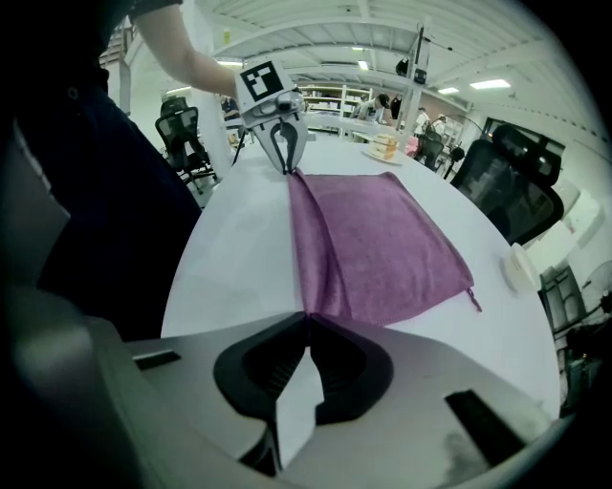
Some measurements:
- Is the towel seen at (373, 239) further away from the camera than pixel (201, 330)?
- yes
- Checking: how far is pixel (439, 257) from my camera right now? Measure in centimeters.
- 15.8 cm
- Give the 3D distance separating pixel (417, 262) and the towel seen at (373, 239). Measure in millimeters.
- 64 mm
